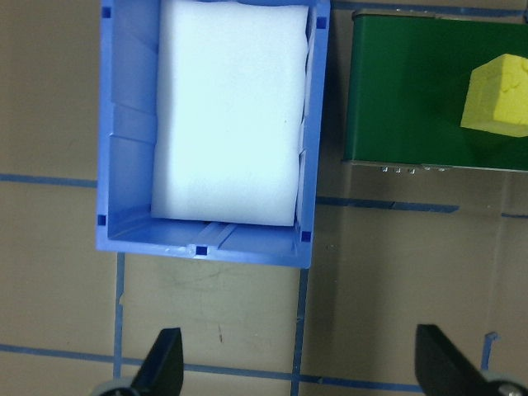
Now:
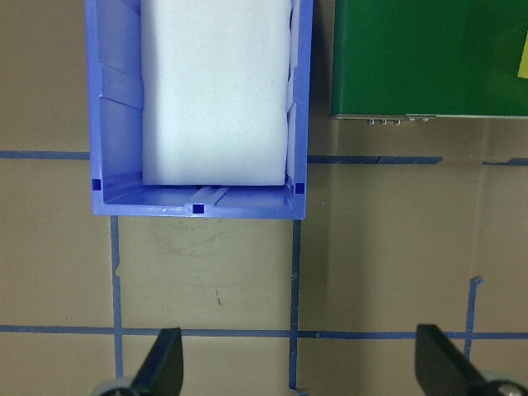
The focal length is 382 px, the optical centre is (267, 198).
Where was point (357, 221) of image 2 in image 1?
[367, 266]
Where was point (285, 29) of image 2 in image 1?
[300, 72]
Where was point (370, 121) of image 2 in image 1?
[383, 168]
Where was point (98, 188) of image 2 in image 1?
[103, 224]
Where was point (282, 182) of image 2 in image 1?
[291, 223]
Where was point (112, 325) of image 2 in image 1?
[112, 353]
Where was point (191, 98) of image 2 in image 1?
[204, 135]
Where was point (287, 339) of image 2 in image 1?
[289, 382]
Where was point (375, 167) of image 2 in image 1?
[388, 212]
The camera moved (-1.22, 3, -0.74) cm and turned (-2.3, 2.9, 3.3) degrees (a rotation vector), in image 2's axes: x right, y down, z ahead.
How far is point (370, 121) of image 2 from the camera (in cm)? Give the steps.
Same point in image 1: (383, 168)
Lens distortion: small
Corrected for the turn = (383, 168) rotated by (2.3, -2.9, -3.3) degrees = (360, 147)
Shift in y = 147 - 121 = 26 px
Pixels from centre = 147 - 198 = -51 px
Depth = (focal length × move down - pixels from centre × move ahead) / shift = (382 × 3 - (-51) × (-0.74)) / 26 = (1146 - 37.74) / 26 = 1108.26 / 26 = 42.6 cm
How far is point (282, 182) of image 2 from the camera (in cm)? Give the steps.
Same point in image 1: (291, 223)
Lens distortion: small
Corrected for the turn = (291, 223) rotated by (2.3, -2.9, -3.3) degrees = (273, 207)
Shift in y = 207 - 182 = 25 px
Pixels from centre = 207 - 198 = 9 px
Depth = (focal length × move down - pixels from centre × move ahead) / shift = (382 × 3 - 9 × (-0.74)) / 25 = (1146 - (-6.66)) / 25 = 1152.66 / 25 = 46.1 cm
